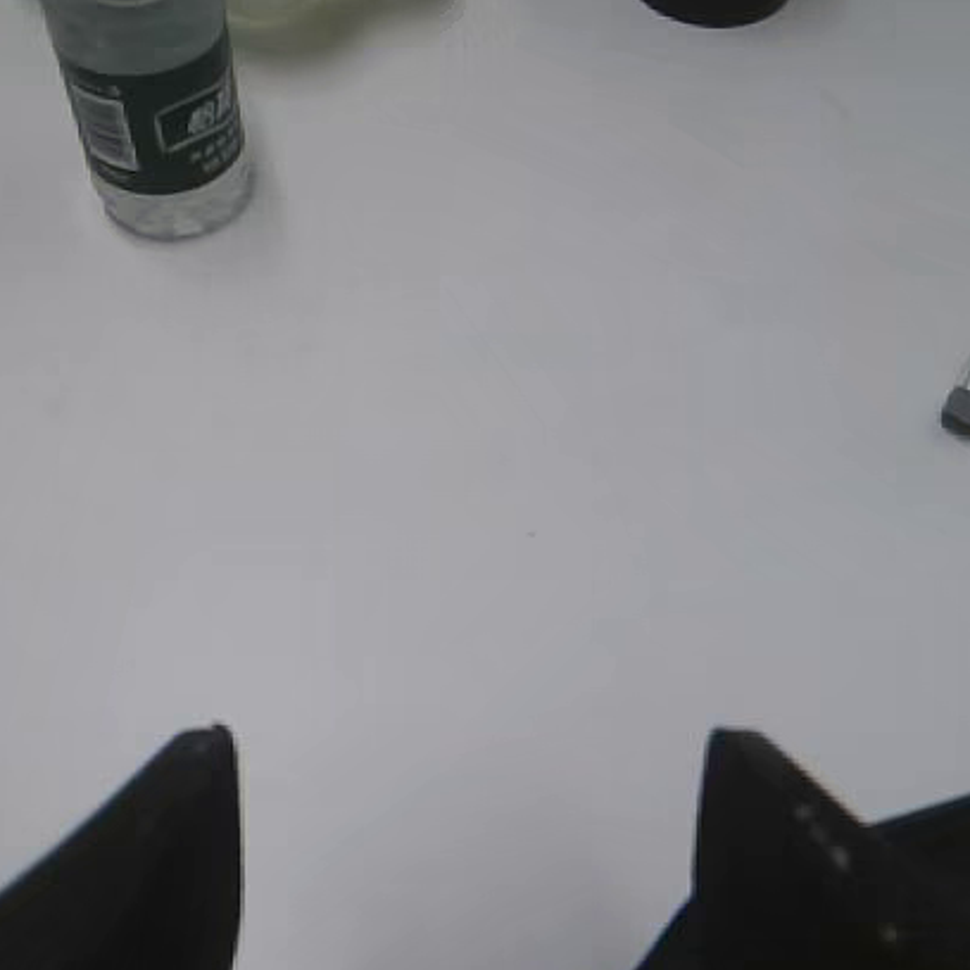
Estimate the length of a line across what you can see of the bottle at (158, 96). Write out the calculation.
Real size: about 5.4 cm
Opposite edges: (74, 110), (234, 85)
Size in the image = sqrt((234 - 74)^2 + (110 - 85)^2) = 162 px
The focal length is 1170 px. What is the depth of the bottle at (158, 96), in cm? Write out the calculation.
Depth = focal length * real size / size in the image = 1170 * 5.4 / 162 = 39.0 cm
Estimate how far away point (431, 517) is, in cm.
38.2
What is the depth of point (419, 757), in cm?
34.0
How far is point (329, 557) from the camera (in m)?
0.373
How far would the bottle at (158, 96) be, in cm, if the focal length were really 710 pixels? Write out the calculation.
Depth = focal length * real size / size in the image = 710 * 5.4 / 162 = 23.7 cm
